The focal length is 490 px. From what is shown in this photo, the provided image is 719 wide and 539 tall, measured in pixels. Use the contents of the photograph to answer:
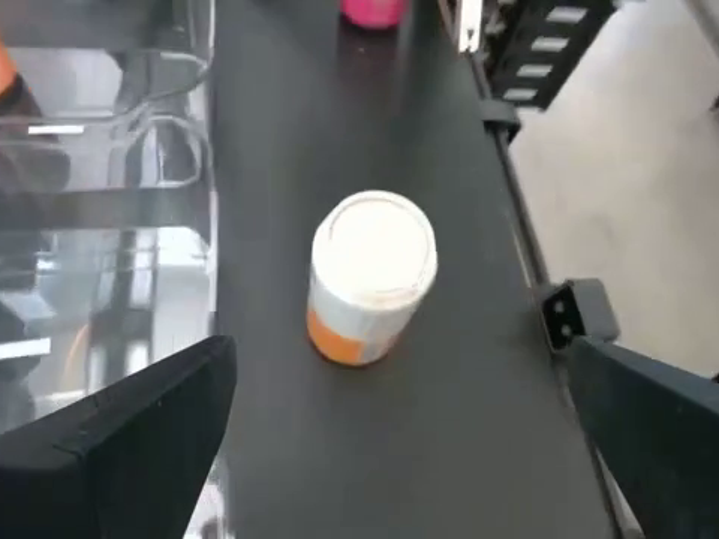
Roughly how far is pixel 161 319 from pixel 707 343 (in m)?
1.561

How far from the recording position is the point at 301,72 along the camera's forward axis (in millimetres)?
448

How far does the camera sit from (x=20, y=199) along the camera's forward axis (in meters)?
0.352

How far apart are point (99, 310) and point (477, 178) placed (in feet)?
1.018

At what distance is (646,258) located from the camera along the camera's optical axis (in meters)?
1.482

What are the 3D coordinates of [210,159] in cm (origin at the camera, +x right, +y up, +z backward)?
(-11.9, 8.8, -39.0)

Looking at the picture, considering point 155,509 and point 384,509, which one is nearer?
point 155,509

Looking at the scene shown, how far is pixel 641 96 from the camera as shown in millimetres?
1839

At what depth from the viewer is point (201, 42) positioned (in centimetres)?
45.0

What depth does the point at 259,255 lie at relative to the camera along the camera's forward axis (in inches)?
14.12

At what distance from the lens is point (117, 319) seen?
1.058 feet

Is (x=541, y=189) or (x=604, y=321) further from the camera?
(x=541, y=189)

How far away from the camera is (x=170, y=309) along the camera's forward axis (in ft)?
1.084

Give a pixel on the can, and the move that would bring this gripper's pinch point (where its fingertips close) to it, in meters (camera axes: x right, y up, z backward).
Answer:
[373,279], offset (-0.005, 0.016, -0.132)

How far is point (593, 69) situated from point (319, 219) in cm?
192.0

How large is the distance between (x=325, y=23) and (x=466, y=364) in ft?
1.187

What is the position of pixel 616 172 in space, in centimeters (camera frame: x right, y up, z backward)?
(87.5, 32.9, -163.4)
